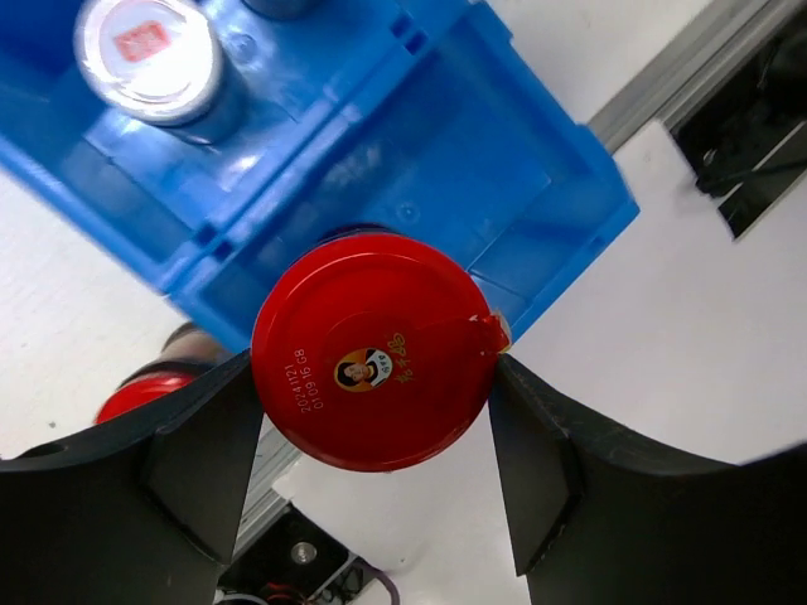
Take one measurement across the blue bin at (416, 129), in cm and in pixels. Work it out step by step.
True span ≈ 31.7 cm
Opposite edges: (35, 185), (606, 154)
Span in pixels = √((606 - 35)² + (185 - 154)²) = 572 px
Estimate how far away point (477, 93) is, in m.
0.34
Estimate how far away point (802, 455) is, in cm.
3.8
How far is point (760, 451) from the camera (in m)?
0.46
